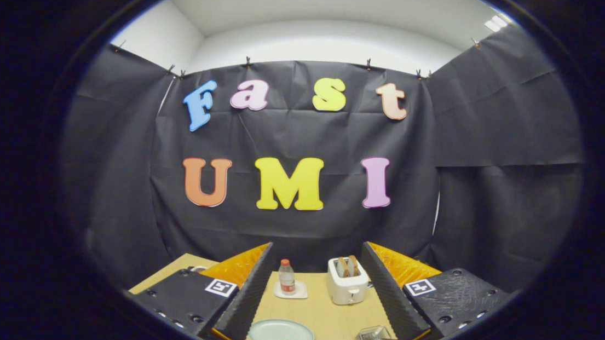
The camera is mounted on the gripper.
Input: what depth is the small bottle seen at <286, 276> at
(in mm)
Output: It's 522 millimetres away.
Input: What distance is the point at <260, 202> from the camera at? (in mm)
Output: 883 millimetres from the camera.
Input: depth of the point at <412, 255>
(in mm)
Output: 790 millimetres from the camera.
